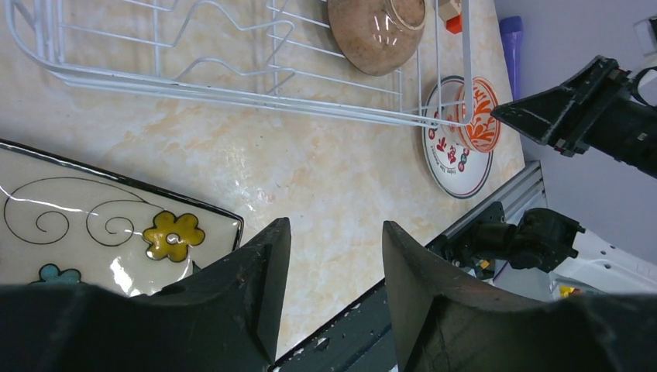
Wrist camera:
Which direction, right or left, would a camera pan that heads away from the square floral plate at x=101, y=230?
(a) right
(b) left

(a)

If this picture were projected onto a screen, which side would the square floral plate at x=101, y=230 be on for the audience in front: right or left?
(a) left
(b) right

(a)

